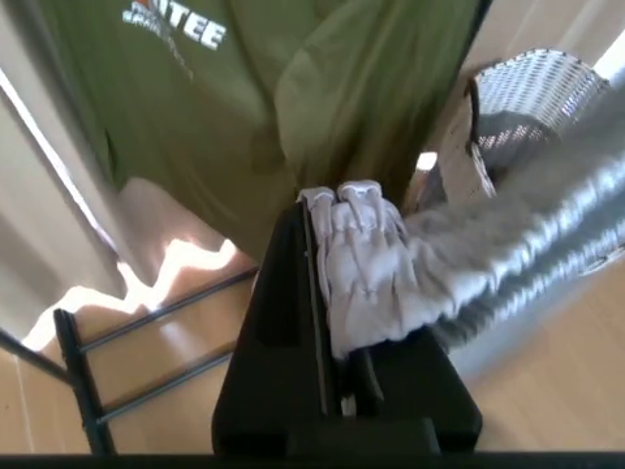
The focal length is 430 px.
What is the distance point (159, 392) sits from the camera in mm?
915

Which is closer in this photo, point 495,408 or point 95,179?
point 95,179

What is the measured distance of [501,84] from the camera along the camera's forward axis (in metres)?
0.953

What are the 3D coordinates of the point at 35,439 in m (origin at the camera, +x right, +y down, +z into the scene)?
(-0.572, 0.424, 0.851)

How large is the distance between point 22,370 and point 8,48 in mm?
749

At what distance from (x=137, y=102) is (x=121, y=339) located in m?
0.647

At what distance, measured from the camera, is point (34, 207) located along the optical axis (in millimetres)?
667

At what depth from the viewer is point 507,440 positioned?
37.30 inches

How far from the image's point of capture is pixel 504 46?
3.170 ft

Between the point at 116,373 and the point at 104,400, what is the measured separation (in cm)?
5.9

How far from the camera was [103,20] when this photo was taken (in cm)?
43.2

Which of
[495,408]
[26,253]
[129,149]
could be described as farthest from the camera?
[495,408]

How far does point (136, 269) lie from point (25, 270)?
20.7 centimetres

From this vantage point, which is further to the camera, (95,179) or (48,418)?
(48,418)

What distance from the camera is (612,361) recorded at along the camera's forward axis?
1.067 metres

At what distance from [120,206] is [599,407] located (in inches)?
44.04

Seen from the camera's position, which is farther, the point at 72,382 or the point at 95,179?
the point at 72,382

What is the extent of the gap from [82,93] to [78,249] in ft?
1.193

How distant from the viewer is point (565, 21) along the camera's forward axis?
101.5cm

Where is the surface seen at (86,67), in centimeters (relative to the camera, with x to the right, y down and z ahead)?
(-27.3, -20.2, 50.0)

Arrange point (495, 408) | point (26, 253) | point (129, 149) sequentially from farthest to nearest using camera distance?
point (495, 408) > point (26, 253) > point (129, 149)

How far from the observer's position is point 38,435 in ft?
2.802

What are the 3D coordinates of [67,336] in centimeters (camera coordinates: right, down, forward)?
(-55.1, 22.8, 92.8)
